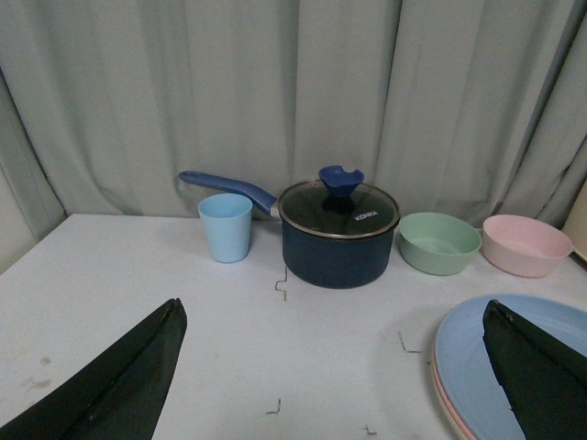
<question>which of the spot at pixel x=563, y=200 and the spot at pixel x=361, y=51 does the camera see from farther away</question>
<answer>The spot at pixel x=563, y=200.</answer>
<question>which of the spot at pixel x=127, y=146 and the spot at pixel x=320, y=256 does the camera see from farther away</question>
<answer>The spot at pixel x=127, y=146.</answer>
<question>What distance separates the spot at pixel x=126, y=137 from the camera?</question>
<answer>544 mm.</answer>
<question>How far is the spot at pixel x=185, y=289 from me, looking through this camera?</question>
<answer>500 mm.</answer>
